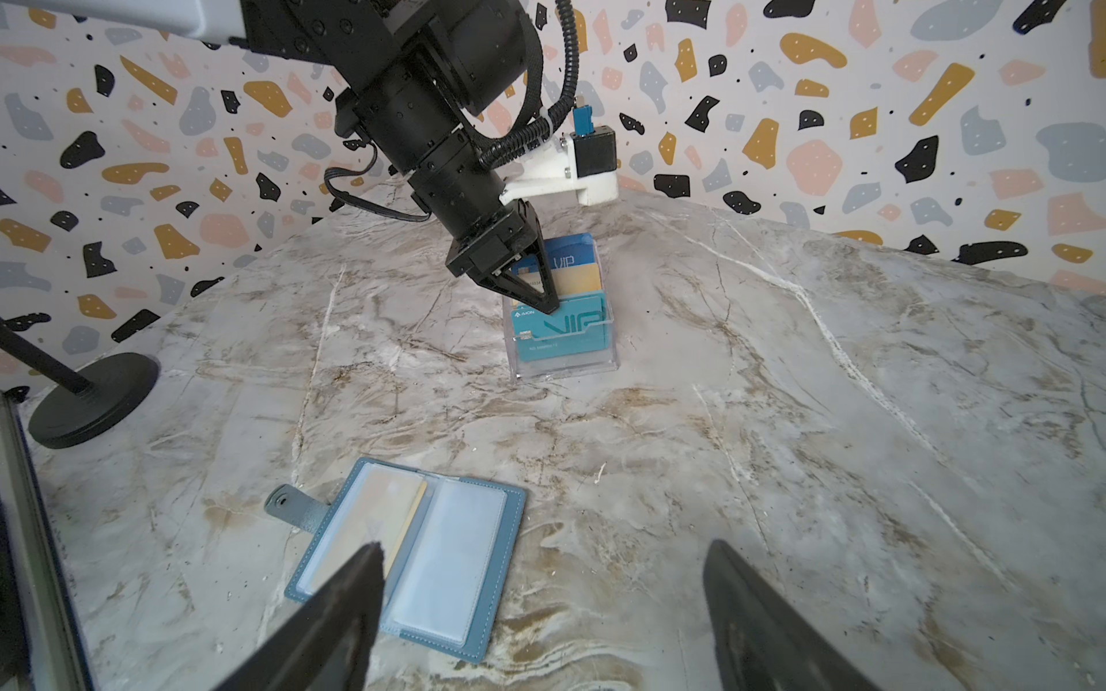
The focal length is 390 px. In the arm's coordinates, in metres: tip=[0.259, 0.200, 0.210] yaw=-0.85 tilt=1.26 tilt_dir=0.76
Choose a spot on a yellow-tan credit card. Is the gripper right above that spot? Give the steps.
Yellow-tan credit card: pixel (383, 514)
Where the gripper would land: (583, 677)
Gap right in the image ~ -0.148 m
Gap up in the image ~ 0.095 m
Image right, in the arm's axes = (cos(yaw), sin(yaw)) = (cos(-0.85), sin(-0.85)) = (0.660, -0.751)
Image up, in the arm's axes = (-sin(yaw), cos(yaw)) = (0.751, 0.660)
Move = gap right * image right + gap up * image up = -0.148 * (0.660, -0.751) + 0.095 * (0.751, 0.660) = (-0.026, 0.174) m
Goal = tip + move = (0.259, 0.200) + (-0.026, 0.174) = (0.233, 0.374) m
Length of the move = sqrt((-0.026)**2 + 0.174**2) = 0.176 m
Lined up (within 0.02 m)? 0.176 >= 0.02, so no
